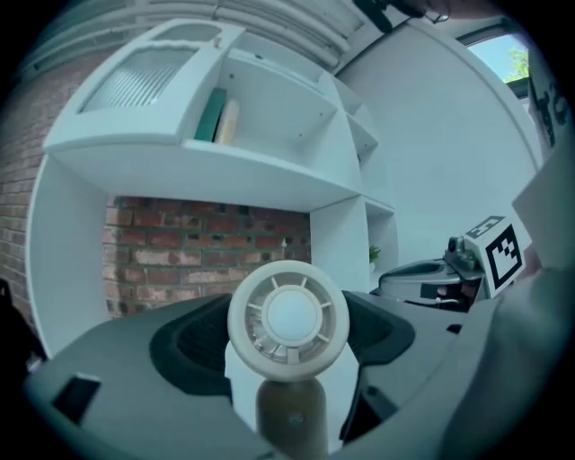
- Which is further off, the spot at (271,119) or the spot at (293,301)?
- The spot at (271,119) is deeper.
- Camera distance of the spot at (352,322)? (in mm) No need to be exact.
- Somewhere near 64 mm.
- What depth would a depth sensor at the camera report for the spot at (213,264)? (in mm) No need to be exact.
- Approximately 444 mm.
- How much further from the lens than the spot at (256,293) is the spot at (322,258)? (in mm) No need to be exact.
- That's about 421 mm.
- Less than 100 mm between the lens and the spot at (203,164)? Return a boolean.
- false
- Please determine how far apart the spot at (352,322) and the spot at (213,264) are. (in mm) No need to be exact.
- Around 490 mm.
